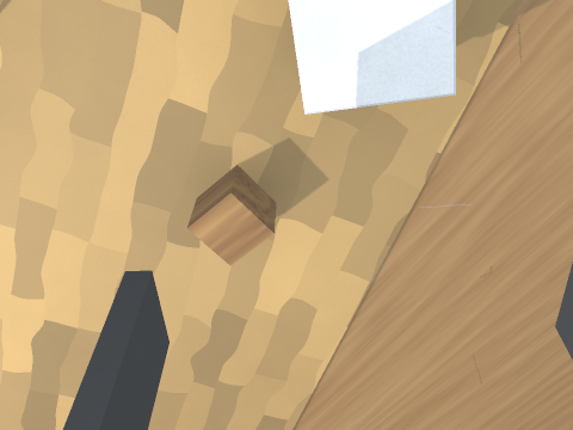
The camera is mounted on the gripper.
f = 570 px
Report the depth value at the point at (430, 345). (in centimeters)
25.0cm
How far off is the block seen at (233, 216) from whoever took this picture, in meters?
0.190m
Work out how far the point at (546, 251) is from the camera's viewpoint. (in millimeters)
222mm
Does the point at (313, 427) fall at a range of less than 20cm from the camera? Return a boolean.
False
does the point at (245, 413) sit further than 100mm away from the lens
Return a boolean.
True
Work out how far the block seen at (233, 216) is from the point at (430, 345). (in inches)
4.5in
